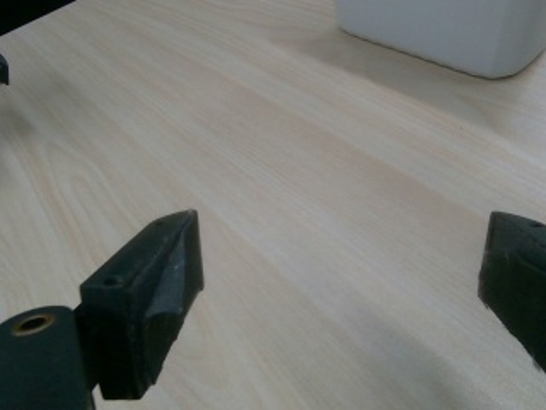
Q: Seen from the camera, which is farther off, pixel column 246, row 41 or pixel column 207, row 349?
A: pixel column 246, row 41
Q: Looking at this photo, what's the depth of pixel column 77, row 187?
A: 0.242 m
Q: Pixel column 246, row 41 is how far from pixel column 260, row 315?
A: 0.228 m
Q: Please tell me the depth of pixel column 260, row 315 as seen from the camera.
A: 0.162 m
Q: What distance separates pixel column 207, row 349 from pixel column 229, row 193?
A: 0.083 m
